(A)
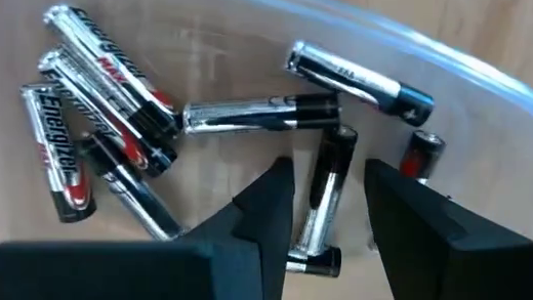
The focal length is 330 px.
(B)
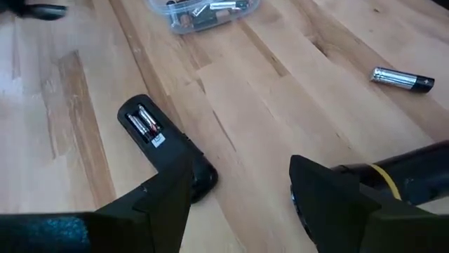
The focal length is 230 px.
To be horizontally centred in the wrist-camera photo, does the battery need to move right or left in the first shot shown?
right
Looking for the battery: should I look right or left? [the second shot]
right
